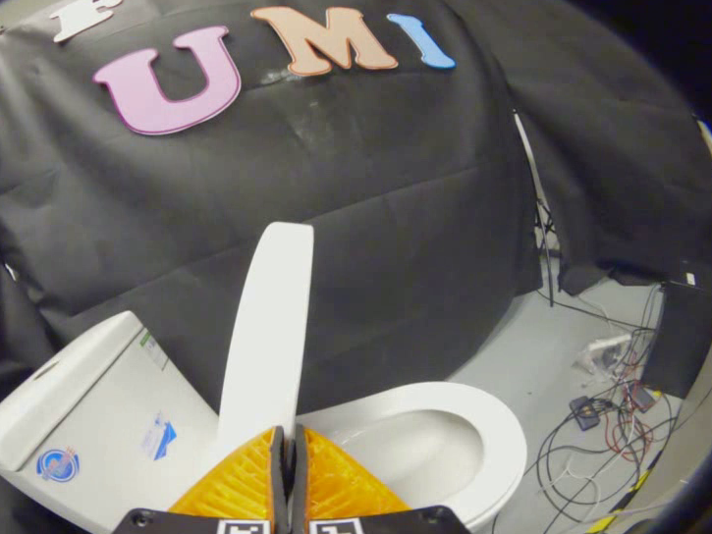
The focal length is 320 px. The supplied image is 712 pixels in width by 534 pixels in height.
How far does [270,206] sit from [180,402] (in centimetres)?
46.7

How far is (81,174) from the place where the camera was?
46.5cm

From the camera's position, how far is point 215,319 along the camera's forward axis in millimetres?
641

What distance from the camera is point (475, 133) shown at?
2.719 feet

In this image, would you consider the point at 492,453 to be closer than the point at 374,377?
Yes

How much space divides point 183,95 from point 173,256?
0.410m

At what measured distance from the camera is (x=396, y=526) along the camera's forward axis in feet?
0.178

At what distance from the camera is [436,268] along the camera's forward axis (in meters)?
0.847

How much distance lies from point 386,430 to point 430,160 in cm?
70.7

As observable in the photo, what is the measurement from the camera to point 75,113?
420mm

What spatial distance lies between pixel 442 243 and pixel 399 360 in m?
0.386

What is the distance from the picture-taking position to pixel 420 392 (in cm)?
45.7

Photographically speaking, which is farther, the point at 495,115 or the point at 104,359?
the point at 495,115

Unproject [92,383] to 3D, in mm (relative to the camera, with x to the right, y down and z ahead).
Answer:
(-273, 134, 232)

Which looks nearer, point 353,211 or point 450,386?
point 450,386

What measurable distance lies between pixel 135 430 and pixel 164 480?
0.082m

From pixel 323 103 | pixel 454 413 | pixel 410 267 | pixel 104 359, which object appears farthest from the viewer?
pixel 410 267

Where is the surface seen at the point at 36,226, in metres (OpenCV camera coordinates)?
(-0.660, -0.139, 0.427)

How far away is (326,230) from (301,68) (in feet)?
1.470

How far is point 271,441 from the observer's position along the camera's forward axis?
0.356 feet

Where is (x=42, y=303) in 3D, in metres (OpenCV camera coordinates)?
(-0.658, 0.062, 0.438)

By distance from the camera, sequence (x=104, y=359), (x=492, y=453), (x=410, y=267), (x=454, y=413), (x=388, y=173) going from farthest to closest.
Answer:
(x=410, y=267), (x=388, y=173), (x=454, y=413), (x=492, y=453), (x=104, y=359)

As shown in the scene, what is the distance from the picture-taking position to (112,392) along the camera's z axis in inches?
10.07
